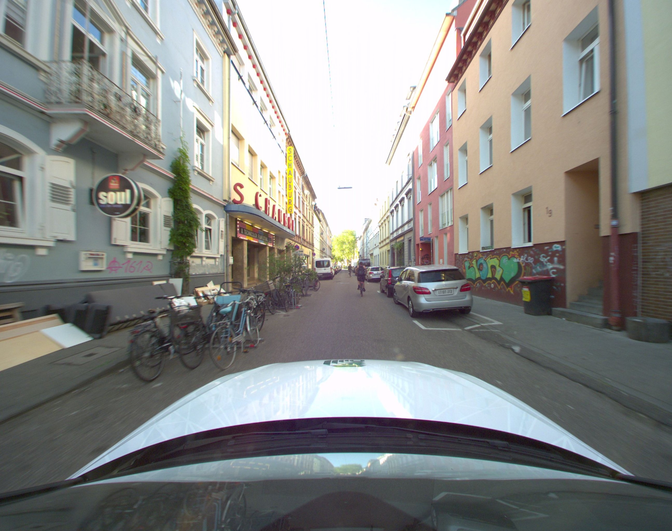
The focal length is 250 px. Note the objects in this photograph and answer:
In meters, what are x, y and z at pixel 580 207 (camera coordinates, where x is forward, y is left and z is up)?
(6.61, -6.29, 1.46)

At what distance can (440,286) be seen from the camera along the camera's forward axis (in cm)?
694

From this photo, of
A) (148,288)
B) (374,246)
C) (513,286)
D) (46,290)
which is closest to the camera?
(46,290)

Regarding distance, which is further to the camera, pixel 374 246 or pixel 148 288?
pixel 374 246

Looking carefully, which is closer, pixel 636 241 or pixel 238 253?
pixel 636 241

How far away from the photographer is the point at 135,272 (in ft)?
23.4

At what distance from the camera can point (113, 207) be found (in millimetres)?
5955

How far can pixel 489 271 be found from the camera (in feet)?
33.0

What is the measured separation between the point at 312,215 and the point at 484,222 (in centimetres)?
3720

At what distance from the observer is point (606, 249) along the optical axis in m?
5.49

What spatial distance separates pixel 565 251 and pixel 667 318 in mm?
2344

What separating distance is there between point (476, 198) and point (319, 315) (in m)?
8.55

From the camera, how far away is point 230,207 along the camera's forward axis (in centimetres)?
1240

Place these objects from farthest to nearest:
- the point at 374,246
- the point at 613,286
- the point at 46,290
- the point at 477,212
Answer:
1. the point at 374,246
2. the point at 477,212
3. the point at 613,286
4. the point at 46,290

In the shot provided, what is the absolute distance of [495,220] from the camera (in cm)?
956

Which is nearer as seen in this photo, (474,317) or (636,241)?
(636,241)

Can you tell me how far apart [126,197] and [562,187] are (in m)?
10.9

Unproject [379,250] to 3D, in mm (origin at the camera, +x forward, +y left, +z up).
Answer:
(44673, -6820, 2346)

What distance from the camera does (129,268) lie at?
693 cm

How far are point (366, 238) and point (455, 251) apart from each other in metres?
56.2

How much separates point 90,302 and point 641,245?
11.4 m

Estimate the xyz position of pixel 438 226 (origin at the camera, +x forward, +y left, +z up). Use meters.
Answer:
(15.91, -6.18, 2.33)

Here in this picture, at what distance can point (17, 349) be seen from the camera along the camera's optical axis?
3.94 metres
